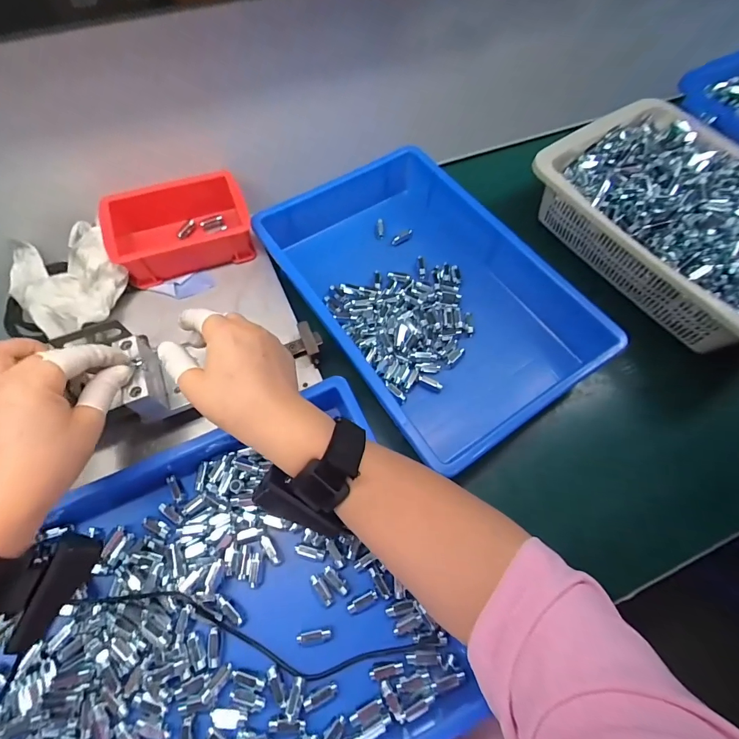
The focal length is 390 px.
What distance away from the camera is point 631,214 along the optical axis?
0.435 m

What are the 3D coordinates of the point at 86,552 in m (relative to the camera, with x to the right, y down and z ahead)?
(-0.206, 0.133, 0.281)

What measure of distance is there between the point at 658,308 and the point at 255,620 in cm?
53.5

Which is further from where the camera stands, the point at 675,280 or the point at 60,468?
the point at 675,280

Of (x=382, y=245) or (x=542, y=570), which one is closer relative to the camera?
(x=542, y=570)

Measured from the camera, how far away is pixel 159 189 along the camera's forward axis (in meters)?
0.444

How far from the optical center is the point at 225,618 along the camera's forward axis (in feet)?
1.069

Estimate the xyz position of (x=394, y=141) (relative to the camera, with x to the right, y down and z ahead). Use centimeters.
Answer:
(3.6, -32.3, 55.0)

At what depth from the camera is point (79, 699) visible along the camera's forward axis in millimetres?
299

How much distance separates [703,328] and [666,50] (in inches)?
18.37

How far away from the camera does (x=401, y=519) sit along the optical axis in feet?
0.965

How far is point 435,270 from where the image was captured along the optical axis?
0.486 meters

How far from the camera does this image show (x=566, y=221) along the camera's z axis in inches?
19.14

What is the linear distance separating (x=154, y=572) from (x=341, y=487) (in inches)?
7.83

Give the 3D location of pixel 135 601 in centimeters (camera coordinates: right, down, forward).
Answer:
(-19.4, 19.3, 32.2)

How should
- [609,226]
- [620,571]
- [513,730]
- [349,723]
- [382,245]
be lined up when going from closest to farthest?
[513,730] → [349,723] → [620,571] → [609,226] → [382,245]

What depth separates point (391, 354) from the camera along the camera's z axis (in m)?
0.420

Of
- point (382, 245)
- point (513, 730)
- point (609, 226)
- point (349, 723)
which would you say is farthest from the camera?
point (382, 245)

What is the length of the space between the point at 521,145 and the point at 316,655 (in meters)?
0.718

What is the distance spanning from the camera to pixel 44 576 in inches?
10.22

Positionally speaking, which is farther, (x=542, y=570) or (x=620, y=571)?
(x=620, y=571)

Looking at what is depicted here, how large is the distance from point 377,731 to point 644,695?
0.194 metres

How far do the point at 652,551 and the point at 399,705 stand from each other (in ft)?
0.788
